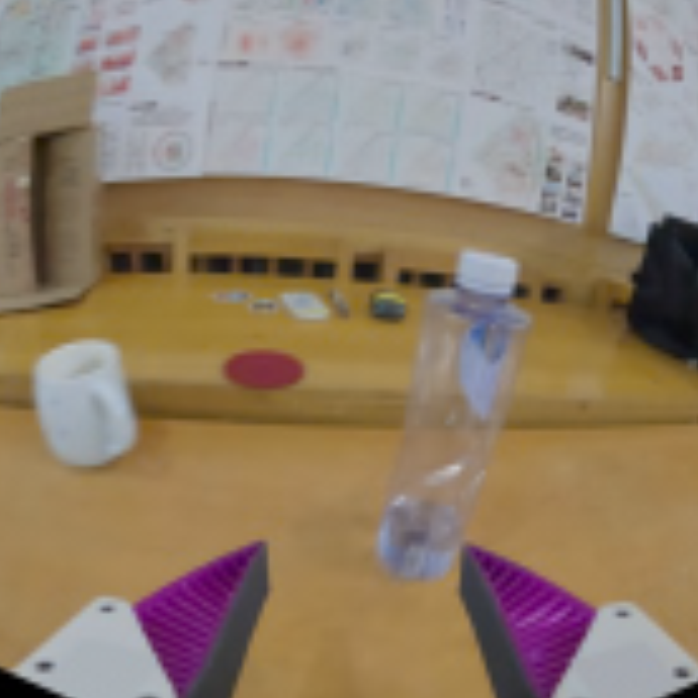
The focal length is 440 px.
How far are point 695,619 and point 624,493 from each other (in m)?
0.18

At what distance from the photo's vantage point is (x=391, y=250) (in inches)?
34.97

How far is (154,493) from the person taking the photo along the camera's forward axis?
1.133 ft

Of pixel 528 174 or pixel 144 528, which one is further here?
pixel 528 174

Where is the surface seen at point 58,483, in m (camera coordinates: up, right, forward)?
(-0.117, -0.271, 0.329)

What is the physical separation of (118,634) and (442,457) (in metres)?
0.21

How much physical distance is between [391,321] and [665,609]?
53.4 centimetres

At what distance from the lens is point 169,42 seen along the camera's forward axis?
2.194 feet

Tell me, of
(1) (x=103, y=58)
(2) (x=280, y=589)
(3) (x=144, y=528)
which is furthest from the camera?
(1) (x=103, y=58)

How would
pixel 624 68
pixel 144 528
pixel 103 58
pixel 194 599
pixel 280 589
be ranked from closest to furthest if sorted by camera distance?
pixel 194 599 < pixel 280 589 < pixel 144 528 < pixel 103 58 < pixel 624 68

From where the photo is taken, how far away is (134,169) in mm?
761

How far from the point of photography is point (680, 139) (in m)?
0.83

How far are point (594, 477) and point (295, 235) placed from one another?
68.9 cm

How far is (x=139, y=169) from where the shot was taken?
0.76m

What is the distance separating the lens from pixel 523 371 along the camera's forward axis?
55.4 centimetres

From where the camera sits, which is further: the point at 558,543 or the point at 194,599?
the point at 558,543

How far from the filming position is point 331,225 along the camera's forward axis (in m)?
0.88

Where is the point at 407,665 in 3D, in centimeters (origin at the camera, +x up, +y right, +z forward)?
(-19.9, 3.5, 22.6)

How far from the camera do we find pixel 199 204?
2.723 feet

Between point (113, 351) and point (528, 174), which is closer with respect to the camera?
point (113, 351)

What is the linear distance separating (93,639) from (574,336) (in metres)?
0.81

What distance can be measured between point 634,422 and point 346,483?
1.449ft

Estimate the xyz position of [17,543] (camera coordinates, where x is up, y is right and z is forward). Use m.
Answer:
(-0.150, -0.274, 0.254)
